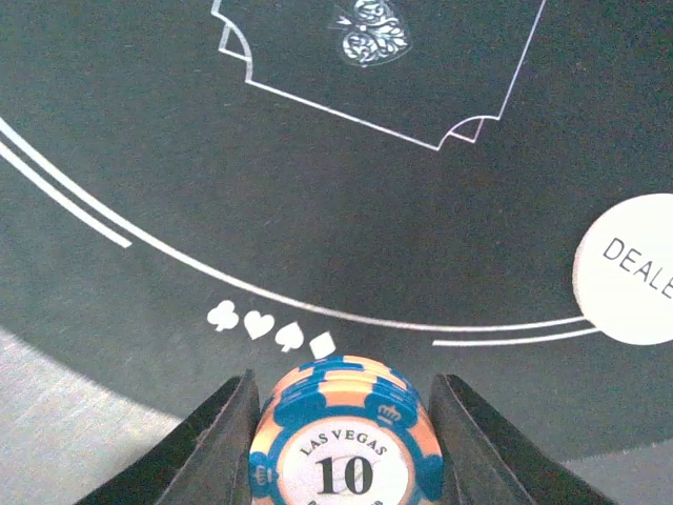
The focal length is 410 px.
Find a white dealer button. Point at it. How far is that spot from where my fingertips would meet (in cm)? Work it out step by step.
Where the fingertips would meet: at (344, 397), depth ≈ 9.6 cm
White dealer button: at (631, 268), depth ≈ 12.6 cm
Ahead = object depth - fingertip depth = 12.6 - 9.6 = 3.0 cm
Right of the fingertips ≈ 9.0 cm
Down from the fingertips ≈ -2.9 cm
Straight-line distance = √(ahead² + right² + down²) = √(3.0² + 9.0² + (-2.9)²) = 9.9 cm
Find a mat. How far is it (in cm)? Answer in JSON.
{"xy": [315, 209], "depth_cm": 12.3}
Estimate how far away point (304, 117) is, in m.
0.118
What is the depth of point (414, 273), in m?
0.127
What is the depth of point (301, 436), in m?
0.078
